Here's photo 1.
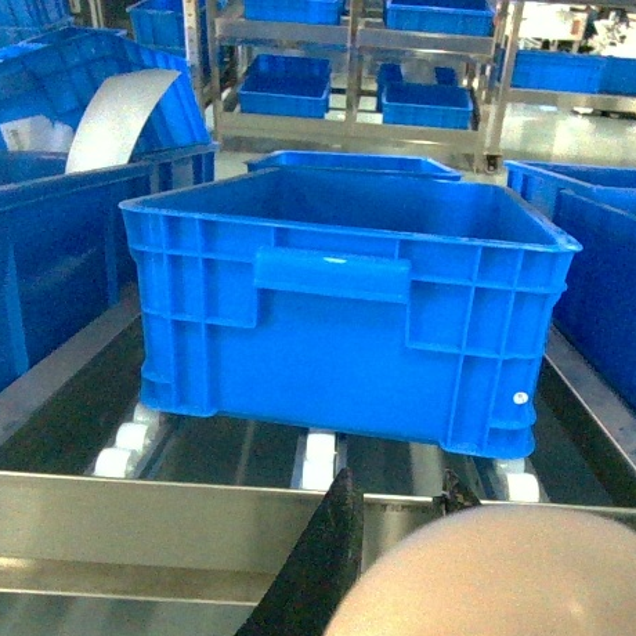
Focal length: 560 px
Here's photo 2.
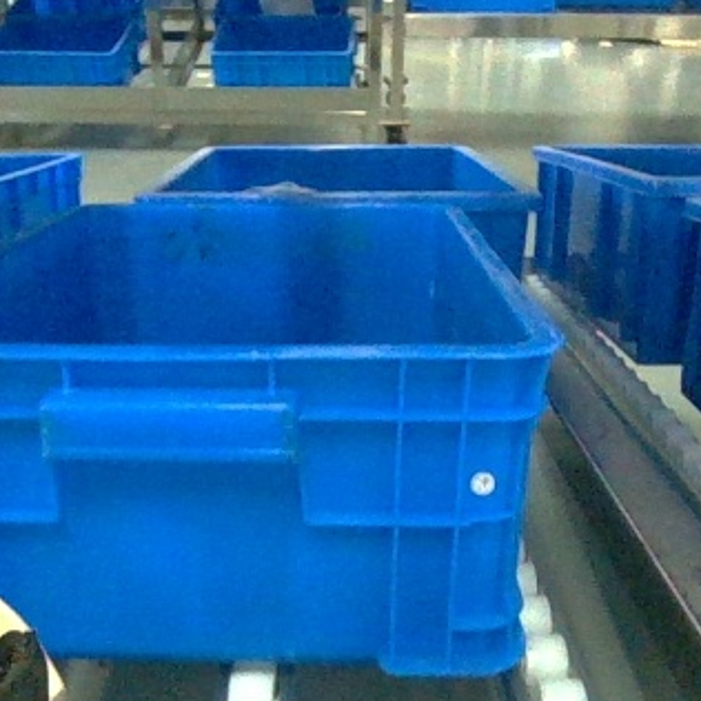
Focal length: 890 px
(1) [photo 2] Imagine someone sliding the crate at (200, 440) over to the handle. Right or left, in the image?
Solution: Left
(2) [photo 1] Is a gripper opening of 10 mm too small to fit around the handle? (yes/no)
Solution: Yes
